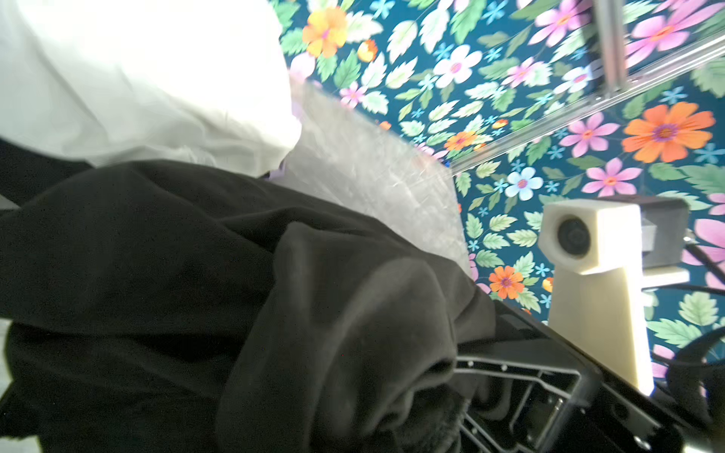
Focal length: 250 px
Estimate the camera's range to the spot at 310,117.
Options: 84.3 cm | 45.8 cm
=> 45.8 cm
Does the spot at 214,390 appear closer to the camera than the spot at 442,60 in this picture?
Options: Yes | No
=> Yes
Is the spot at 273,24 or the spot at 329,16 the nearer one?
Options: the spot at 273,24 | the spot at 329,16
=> the spot at 273,24
